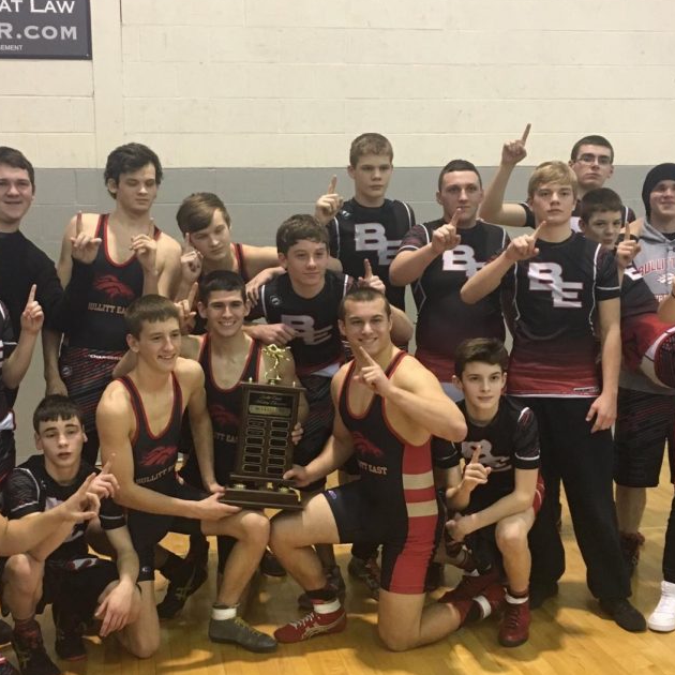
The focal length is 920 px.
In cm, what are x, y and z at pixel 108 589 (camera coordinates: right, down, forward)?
(-84, 93, 333)

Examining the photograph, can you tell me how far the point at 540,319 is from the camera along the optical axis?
149 inches

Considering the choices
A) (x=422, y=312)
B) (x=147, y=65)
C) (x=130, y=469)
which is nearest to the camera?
(x=130, y=469)

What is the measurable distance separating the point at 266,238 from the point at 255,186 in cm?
33

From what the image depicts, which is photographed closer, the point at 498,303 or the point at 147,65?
the point at 498,303

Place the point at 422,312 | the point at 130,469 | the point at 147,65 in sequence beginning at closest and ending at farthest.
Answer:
the point at 130,469 → the point at 422,312 → the point at 147,65

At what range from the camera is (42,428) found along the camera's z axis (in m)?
3.40

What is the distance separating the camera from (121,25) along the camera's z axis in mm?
5440

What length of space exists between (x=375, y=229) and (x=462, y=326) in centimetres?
67

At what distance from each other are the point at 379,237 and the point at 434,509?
4.54ft

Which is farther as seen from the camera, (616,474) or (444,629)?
(616,474)

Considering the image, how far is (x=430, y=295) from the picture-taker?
13.4 feet

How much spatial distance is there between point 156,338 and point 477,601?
1671 mm

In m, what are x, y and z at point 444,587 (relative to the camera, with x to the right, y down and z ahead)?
(0.47, 1.11, 4.10)

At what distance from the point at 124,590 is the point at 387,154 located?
7.36ft

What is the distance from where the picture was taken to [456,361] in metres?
3.62

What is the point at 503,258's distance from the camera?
364cm

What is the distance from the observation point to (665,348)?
3.87m

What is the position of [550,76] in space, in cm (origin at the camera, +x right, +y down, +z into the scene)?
(137, -168, 600)

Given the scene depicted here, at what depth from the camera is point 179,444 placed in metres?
3.82

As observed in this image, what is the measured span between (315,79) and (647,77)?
7.23ft

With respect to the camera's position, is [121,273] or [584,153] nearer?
[121,273]

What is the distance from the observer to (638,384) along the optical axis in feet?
13.7
